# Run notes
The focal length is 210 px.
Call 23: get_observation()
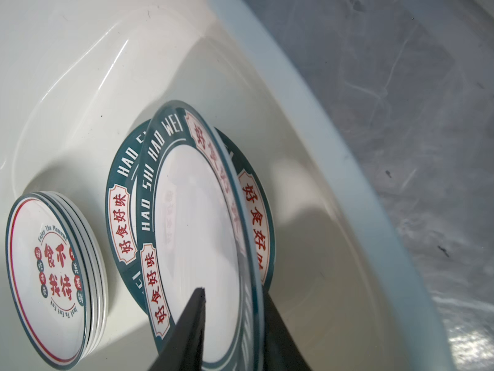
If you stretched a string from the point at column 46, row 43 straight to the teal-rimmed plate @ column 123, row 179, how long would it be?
About 0.119 m
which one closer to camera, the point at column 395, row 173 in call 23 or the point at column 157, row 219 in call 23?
The point at column 395, row 173 in call 23
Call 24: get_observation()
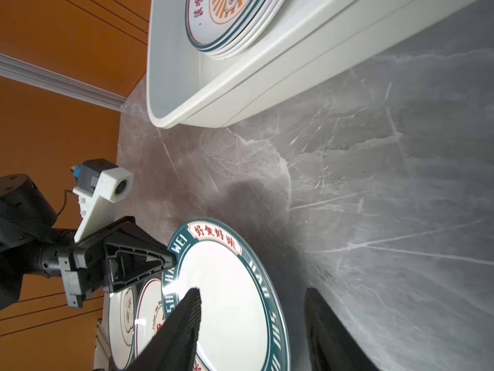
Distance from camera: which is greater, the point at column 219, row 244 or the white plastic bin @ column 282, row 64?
The point at column 219, row 244
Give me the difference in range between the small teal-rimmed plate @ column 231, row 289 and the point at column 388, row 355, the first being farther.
About 0.079 m
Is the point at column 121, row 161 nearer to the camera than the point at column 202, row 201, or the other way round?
The point at column 202, row 201
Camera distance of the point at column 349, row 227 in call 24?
About 0.166 m
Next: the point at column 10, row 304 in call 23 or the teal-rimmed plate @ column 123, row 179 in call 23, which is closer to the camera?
The teal-rimmed plate @ column 123, row 179 in call 23
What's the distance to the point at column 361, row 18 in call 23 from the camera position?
About 0.129 m
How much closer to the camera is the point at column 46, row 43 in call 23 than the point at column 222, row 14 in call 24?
0.114 m
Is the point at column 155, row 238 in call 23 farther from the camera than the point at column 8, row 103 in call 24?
Nope
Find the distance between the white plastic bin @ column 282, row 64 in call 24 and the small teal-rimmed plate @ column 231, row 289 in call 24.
About 0.200 m
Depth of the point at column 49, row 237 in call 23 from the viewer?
About 0.250 m
